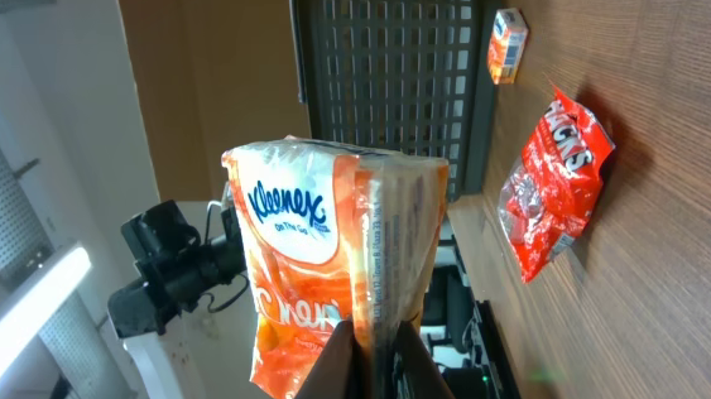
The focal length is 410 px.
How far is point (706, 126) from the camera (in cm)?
21.2
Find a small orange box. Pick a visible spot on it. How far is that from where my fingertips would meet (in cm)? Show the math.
Where the fingertips would meet: at (375, 340), depth ≈ 9.5 cm
Small orange box: at (510, 30), depth ≈ 45.8 cm
Forward = object depth − fingertip depth = 45.8 − 9.5 = 36.3 cm
Right of the fingertips ≈ 15.1 cm
Down from the fingertips ≈ -21.4 cm
Straight-line distance = √(forward² + right² + down²) = √(36.3² + 15.1² + (-21.4)²) = 44.8 cm
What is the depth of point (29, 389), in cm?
213.3
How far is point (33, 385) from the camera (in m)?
2.15
